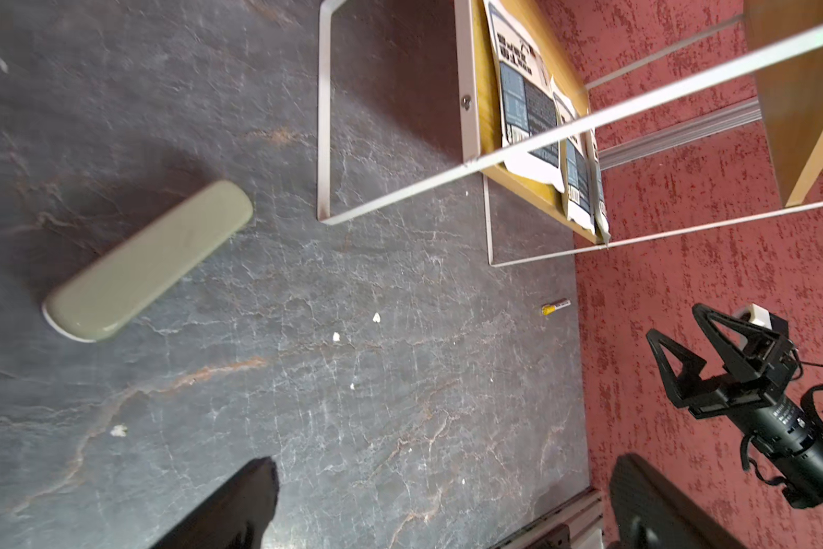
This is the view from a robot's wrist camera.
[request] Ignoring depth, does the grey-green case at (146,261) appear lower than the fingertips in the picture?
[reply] No
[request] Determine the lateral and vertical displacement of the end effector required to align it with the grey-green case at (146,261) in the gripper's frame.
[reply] Left: 15.0 cm, up: 1.3 cm
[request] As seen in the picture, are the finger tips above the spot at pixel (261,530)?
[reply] Yes
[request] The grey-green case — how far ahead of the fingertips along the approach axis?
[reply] 9.8 cm
